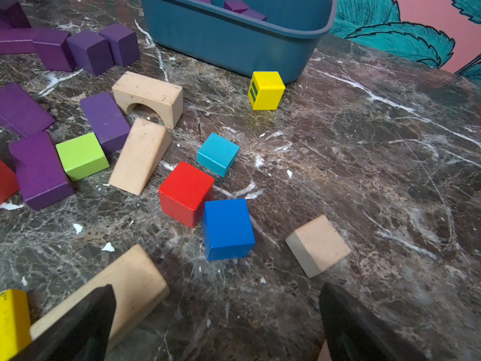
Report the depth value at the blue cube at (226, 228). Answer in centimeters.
13.5

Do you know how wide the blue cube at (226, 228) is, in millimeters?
31

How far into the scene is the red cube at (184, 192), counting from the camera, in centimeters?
14.5

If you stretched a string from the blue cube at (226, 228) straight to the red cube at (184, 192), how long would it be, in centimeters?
3.6

